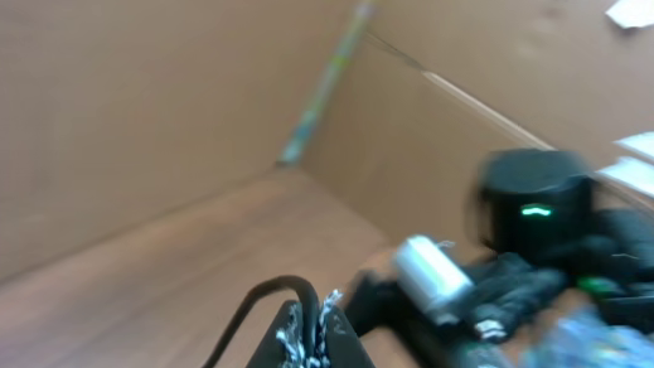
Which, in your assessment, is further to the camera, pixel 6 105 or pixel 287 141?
pixel 287 141

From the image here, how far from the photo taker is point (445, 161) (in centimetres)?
102.6

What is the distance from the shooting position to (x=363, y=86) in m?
1.083

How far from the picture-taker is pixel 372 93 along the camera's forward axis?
107.6 cm

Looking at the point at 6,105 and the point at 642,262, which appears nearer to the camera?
the point at 642,262

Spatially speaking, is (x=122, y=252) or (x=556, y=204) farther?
(x=122, y=252)

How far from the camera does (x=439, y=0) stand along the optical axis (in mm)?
923

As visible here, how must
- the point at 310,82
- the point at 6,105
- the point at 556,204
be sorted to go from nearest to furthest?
the point at 556,204 < the point at 6,105 < the point at 310,82

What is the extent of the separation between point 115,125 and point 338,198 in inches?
28.41

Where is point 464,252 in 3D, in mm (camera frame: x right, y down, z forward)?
(356, 178, 1071)

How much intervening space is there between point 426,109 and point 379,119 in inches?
5.11

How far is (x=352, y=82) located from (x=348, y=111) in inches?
3.16

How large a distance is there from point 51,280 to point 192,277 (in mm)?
232

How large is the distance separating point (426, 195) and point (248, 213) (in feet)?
1.511

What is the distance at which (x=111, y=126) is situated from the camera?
62.0 centimetres

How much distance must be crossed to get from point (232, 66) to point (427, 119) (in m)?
0.502

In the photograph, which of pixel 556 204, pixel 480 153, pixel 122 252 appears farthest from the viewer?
pixel 480 153

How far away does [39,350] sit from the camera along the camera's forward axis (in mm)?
576

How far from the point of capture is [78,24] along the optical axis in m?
0.479

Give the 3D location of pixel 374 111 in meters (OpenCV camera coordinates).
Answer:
(0.127, -0.193, 1.090)

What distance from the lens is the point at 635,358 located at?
0.959 m

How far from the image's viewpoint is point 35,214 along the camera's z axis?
1.978 feet

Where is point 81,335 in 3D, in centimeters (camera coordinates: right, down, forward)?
(-37.6, 23.2, 61.6)
